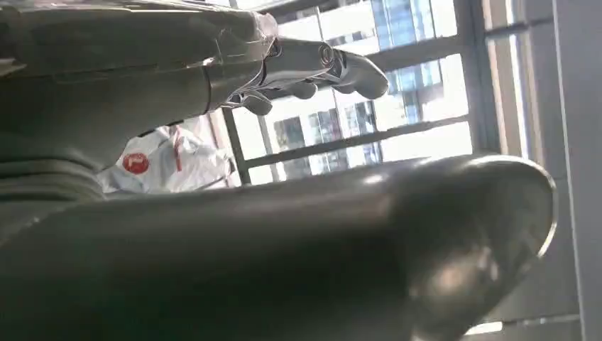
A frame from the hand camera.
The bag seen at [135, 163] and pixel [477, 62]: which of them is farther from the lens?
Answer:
pixel [477, 62]
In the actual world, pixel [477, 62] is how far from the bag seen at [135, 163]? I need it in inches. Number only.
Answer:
105.5
